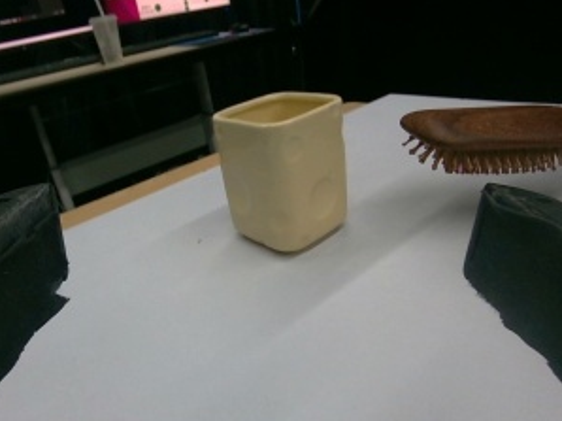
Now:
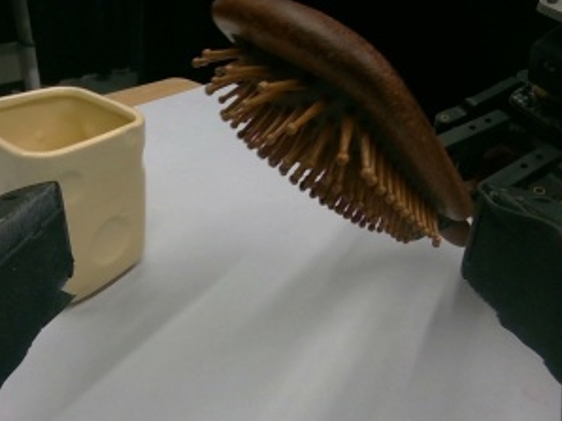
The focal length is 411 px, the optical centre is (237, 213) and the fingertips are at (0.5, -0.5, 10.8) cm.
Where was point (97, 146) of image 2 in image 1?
[311, 117]
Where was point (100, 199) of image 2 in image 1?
[314, 160]
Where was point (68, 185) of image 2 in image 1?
[293, 147]
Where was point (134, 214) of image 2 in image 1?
[338, 177]
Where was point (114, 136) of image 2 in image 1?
[322, 110]
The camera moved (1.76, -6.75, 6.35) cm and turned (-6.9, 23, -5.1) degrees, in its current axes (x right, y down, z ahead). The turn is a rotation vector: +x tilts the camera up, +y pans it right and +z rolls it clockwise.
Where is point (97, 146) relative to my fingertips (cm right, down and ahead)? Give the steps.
Match in image 1: (311, 117)
Lens distortion: small
Without the rotation = (311, 117) rotated by (6.9, -23, 5.1) degrees = (154, 62)
Disparity in y = 62 − 146 = -84 px
Pixels from centre = 62 − 213 = -151 px
Depth = (focal length × move down − pixels from centre × move ahead) / disparity = (411 × (-6.75) − (-151) × 6.35) / (-84) = (-2774.25 − (-958.85)) / (-84) = -1815.4 / (-84) = 21.6 cm
Right of the camera = (x − centre x) × depth / focal length = (97 − 237) × 21.6 / 411 = -7.4 cm
Down from the camera = (y − centre y) × depth / focal length = (146 − 213) × 21.6 / 411 = -3.5 cm
From the fingertips = (right, down, depth) − fingertips = (-7.4, -3.5, 21.6) − (0.5, -0.5, 10.8) = (-7.9, -3.0, 10.8) cm
Is that point where the fingertips would close? no
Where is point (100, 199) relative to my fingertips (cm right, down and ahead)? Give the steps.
Match in image 1: (314, 160)
Lens distortion: small
Without the rotation = (314, 160) rotated by (6.9, -23, 5.1) degrees = (153, 107)
Disparity in y = 107 − 199 = -92 px
Pixels from centre = 107 − 213 = -106 px
Depth = (focal length × move down − pixels from centre × move ahead) / disparity = (411 × (-6.75) − (-106) × 6.35) / (-92) = (-2774.25 − (-673.1)) / (-92) = -2101.15 / (-92) = 22.8 cm
Right of the camera = (x − centre x) × depth / focal length = (100 − 237) × 22.8 / 411 = -7.6 cm
Down from the camera = (y − centre y) × depth / focal length = (199 − 213) × 22.8 / 411 = -0.8 cm
From the fingertips = (right, down, depth) − fingertips = (-7.6, -0.8, 22.8) − (0.5, -0.5, 10.8) = (-8.1, -0.3, 12.0) cm
Is that point where the fingertips would close? no
